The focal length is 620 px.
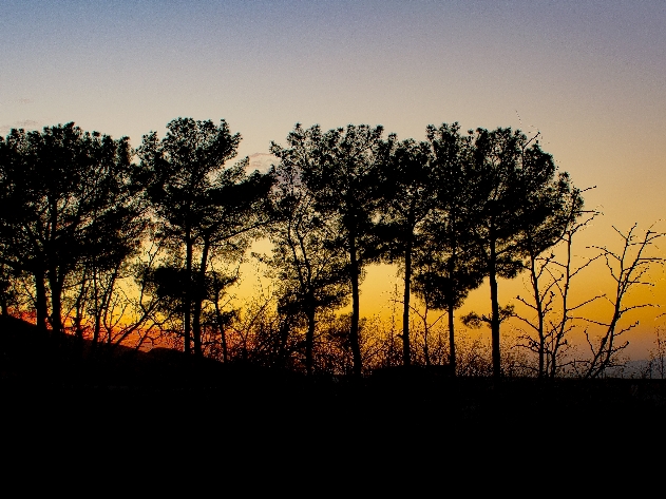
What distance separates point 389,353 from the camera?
10.7m

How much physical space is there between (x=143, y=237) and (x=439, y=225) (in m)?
14.4

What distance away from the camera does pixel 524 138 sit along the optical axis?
27954mm

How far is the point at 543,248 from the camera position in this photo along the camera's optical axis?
1664cm

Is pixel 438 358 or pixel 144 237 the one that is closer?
pixel 438 358

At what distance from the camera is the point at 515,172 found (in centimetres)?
2795

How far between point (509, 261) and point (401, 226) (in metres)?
5.69

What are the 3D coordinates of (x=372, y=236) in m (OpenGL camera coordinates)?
(1.97, 0.63, -30.88)

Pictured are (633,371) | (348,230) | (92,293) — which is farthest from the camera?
(348,230)

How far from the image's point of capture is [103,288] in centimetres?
2623

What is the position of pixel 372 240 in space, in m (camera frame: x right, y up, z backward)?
(1.97, 0.48, -30.89)

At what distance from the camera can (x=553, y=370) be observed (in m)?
10.0

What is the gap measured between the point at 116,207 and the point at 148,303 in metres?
7.49

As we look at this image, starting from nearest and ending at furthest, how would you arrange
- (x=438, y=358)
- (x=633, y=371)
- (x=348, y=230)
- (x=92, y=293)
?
(x=633, y=371), (x=438, y=358), (x=92, y=293), (x=348, y=230)

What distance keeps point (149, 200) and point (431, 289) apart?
1441cm

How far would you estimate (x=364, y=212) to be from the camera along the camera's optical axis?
31.0 meters

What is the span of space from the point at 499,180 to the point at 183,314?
54.3 ft

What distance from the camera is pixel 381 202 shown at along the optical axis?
31.2 metres

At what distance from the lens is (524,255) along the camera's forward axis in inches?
1128

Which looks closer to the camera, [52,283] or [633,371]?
[633,371]

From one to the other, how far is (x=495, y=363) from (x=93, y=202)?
19.8 metres

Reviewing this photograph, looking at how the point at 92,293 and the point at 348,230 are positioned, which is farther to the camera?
the point at 348,230

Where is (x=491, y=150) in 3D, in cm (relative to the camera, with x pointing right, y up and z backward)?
(760, 477, -2918)
